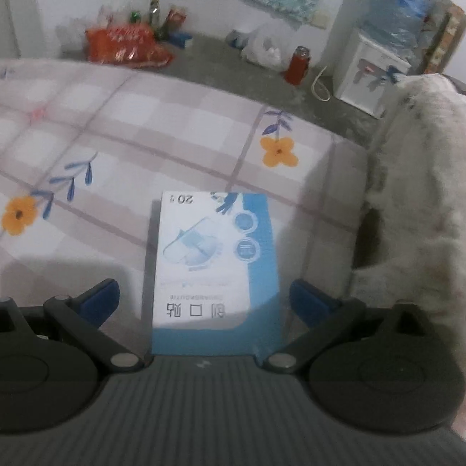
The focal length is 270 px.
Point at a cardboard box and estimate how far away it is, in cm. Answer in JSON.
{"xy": [216, 290], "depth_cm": 13.8}
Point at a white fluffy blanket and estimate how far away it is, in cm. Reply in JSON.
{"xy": [427, 191], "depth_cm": 10.2}
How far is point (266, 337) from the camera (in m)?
0.127
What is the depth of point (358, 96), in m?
1.047
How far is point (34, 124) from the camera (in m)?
0.228
